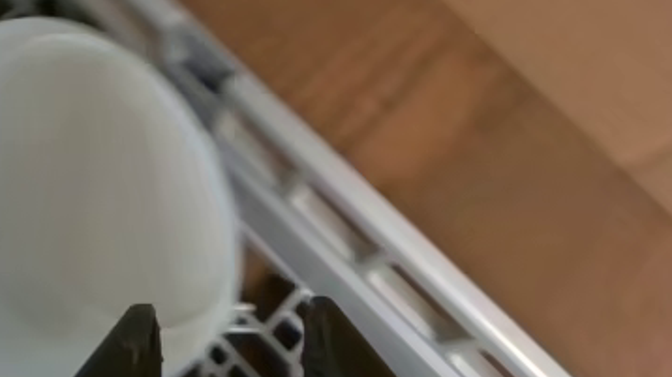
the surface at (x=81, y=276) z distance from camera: 14.8 centimeters
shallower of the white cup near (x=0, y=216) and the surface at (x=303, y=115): the white cup near (x=0, y=216)
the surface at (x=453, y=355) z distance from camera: 23.0 centimeters
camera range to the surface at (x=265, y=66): 32.1 centimeters
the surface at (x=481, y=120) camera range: 34.8 centimeters
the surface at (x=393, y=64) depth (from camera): 34.4 centimeters
